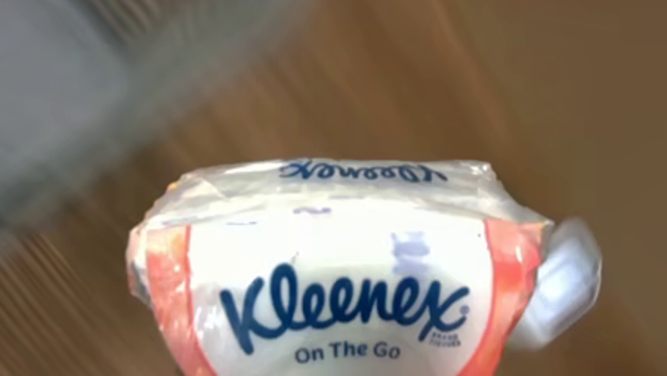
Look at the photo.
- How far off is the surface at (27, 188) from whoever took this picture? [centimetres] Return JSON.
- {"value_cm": 38.5}
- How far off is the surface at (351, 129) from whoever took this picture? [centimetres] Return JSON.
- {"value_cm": 53.0}
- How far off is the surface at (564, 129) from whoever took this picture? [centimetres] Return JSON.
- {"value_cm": 59.3}
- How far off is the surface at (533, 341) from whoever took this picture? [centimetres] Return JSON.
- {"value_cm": 62.0}
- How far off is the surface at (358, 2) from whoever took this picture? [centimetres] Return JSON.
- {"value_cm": 55.1}
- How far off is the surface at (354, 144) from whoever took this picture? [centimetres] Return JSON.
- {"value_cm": 53.0}
